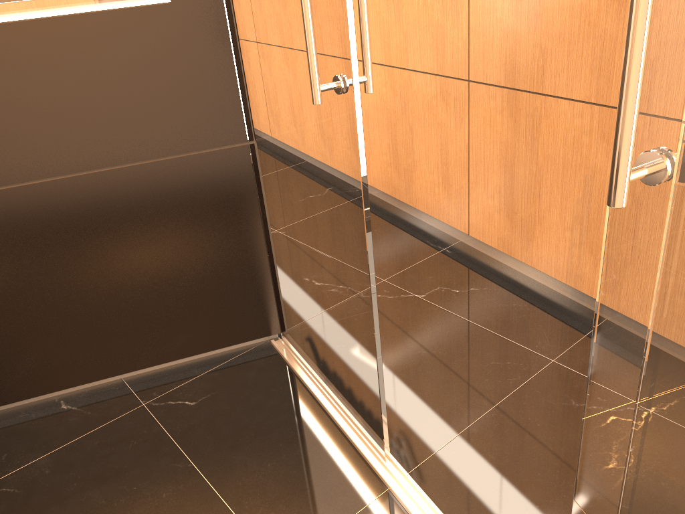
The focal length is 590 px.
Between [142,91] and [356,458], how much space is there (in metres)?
1.47

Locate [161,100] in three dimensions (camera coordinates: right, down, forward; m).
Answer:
(-0.64, -0.56, 2.11)

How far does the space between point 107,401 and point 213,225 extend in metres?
0.86

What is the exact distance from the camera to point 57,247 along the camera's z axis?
86.9 inches

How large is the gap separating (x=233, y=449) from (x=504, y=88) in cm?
192

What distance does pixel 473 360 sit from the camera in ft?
8.04

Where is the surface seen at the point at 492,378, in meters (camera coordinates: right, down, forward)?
(0.59, 0.48, 2.34)

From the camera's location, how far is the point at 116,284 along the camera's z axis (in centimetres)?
234

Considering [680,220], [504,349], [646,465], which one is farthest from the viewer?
[504,349]

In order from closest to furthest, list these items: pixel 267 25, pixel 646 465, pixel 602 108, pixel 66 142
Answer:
pixel 646 465, pixel 267 25, pixel 66 142, pixel 602 108

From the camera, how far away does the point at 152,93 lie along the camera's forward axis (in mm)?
2092

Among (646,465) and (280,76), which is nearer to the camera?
(646,465)

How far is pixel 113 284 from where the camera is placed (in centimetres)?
233

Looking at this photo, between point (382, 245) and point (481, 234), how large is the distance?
0.60 metres

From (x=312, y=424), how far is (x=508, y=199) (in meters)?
1.46

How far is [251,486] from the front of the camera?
197cm

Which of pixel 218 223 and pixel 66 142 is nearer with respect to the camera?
pixel 66 142

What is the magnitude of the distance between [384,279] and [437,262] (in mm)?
330

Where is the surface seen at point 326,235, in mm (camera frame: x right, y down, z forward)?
(-51, -68, 1852)

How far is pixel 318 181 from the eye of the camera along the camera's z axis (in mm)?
1781

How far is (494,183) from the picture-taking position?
9.66ft

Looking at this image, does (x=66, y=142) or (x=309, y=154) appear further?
(x=66, y=142)

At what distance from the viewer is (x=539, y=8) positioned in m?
2.38
